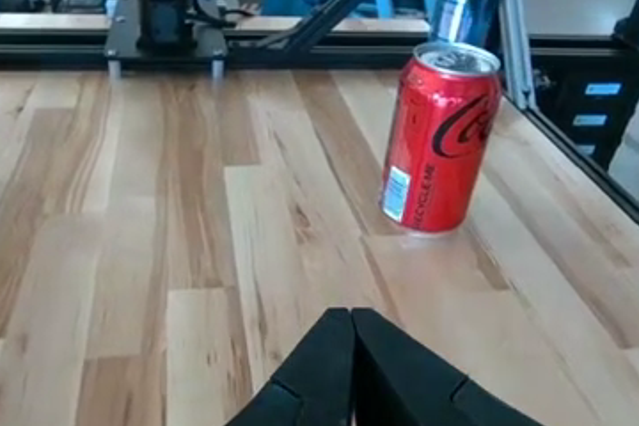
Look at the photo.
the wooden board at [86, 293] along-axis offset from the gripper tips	21.8 centimeters
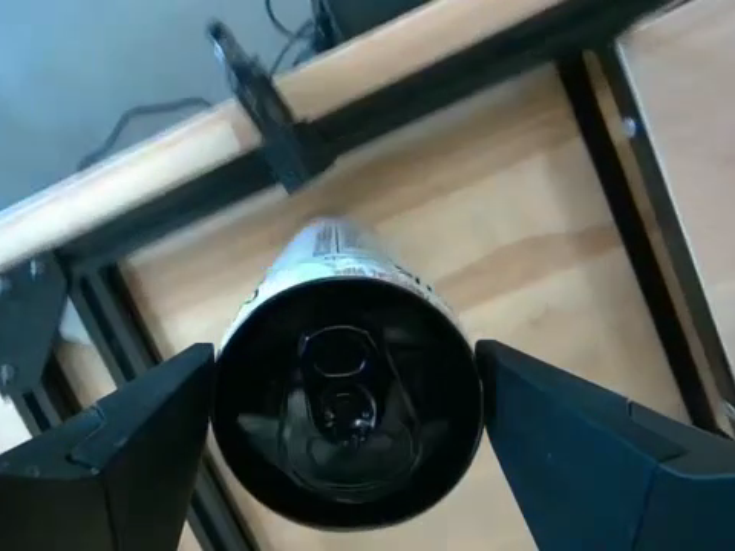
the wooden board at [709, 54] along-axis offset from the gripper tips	10.1 centimeters
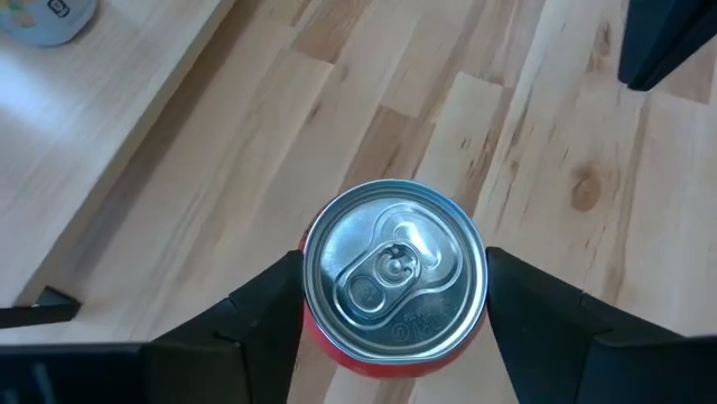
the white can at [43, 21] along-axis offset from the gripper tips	13.5 centimeters
